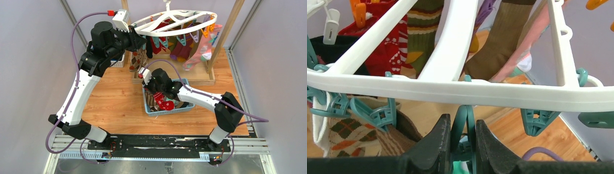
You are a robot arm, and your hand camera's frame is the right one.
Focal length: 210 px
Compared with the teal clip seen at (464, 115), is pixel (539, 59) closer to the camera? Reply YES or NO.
NO.
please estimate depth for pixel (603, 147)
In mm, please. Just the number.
790
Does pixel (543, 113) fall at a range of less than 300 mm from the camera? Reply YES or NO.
YES.
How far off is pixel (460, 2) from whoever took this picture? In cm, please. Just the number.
18.4
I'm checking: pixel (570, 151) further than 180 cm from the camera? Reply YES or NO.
NO.
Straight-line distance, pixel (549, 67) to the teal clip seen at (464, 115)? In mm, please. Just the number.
805
